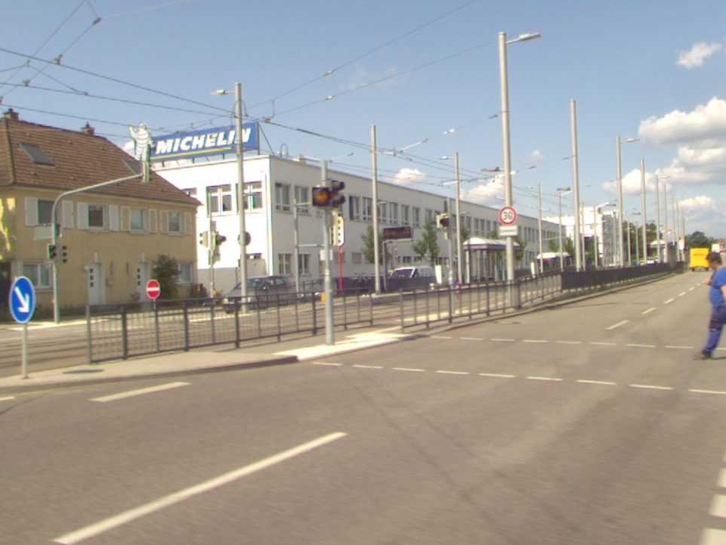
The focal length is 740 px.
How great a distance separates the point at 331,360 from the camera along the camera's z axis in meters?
12.4

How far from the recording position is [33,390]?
30.8 ft

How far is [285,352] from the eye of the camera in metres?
13.4

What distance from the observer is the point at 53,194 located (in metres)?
36.5

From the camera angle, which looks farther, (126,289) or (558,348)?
(126,289)

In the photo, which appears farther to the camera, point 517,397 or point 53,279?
point 53,279

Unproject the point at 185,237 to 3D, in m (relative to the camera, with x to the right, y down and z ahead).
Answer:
(-10.77, -2.02, 45.28)

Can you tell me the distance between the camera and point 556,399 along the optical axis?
8.64 m

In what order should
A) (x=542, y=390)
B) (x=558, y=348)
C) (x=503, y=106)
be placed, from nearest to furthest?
(x=542, y=390)
(x=558, y=348)
(x=503, y=106)

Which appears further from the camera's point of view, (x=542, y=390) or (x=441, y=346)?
(x=441, y=346)

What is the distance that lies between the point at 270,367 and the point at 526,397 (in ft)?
14.1

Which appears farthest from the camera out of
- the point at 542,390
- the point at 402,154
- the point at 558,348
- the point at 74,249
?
the point at 74,249

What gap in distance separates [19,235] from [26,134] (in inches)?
284

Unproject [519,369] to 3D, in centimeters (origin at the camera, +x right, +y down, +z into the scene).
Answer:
(243, 144, 1149)

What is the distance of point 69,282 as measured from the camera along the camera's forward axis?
1466 inches

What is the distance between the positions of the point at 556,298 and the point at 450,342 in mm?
14168

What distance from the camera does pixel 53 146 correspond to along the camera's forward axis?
40070mm

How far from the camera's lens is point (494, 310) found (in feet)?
72.5

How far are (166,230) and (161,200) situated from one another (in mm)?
1701

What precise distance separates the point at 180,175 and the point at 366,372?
50.5m

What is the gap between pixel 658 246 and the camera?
6539cm

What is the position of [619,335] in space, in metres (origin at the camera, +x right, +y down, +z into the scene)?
(5.78, 1.36, 16.67)

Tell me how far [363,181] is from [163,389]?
60512 mm
